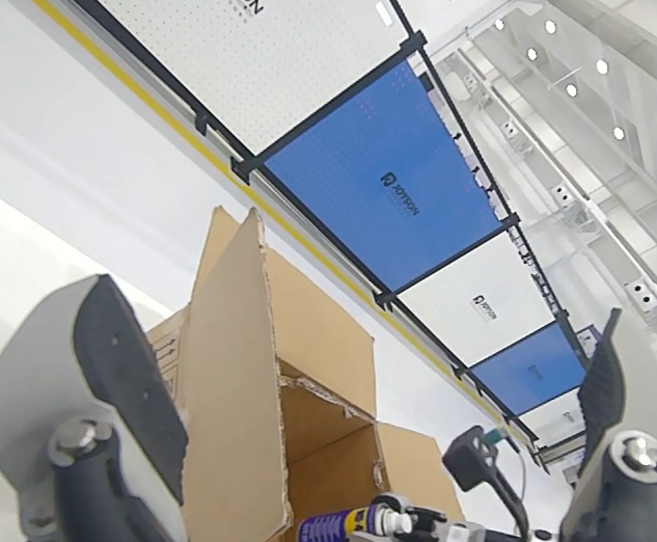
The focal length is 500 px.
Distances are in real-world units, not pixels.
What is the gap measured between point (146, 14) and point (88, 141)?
81.0 centimetres

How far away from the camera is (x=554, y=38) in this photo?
7.104m

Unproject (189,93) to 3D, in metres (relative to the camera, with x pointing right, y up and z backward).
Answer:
(-0.688, 0.879, -2.532)

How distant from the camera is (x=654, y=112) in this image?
243.28 inches

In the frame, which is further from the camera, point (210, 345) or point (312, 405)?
point (312, 405)

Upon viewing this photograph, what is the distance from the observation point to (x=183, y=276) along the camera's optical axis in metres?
1.860

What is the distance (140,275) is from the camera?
65.24 inches

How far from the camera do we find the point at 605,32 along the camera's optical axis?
6.350 meters

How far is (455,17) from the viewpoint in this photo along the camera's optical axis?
675.5cm

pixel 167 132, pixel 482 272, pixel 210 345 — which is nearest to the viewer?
pixel 210 345

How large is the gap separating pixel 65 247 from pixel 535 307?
4097 millimetres

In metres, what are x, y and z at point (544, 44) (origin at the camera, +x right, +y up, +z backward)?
(3.191, 3.370, -7.204)

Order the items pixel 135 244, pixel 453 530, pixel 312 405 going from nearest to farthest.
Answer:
pixel 453 530, pixel 312 405, pixel 135 244

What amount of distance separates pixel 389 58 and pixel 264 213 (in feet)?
3.464

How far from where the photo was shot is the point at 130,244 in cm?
170.6

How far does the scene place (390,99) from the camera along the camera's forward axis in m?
2.767

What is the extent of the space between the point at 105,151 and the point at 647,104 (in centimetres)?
685.1

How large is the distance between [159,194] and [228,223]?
1648 millimetres

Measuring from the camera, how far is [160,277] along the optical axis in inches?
68.56

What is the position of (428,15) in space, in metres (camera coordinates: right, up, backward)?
(1.373, 3.534, -6.849)

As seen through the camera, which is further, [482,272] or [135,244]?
[482,272]

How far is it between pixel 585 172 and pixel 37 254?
777.4cm
